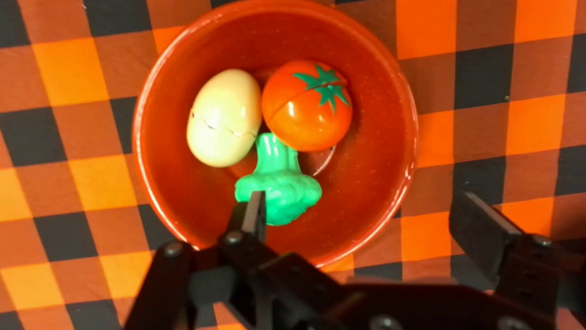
<question>Tell me the width of the cream egg in the real world. Measure in cm.</question>
<answer>4.3</answer>
<question>What would a ruler say the cream egg is, lengthwise? Measure in cm.</question>
<answer>6.3</answer>
<question>Please work out how wide the red tomato is. Measure in cm.</question>
<answer>5.4</answer>
<question>Length of the straight line joining the green broccoli seen at (291, 189) and the red tomato seen at (306, 97)? Measure in cm.</question>
<answer>5.6</answer>
<question>Roughly how far is the cream egg seen at (225, 120) from the orange bowl seen at (253, 35) in the actual scene? Measure in cm.</question>
<answer>5.4</answer>
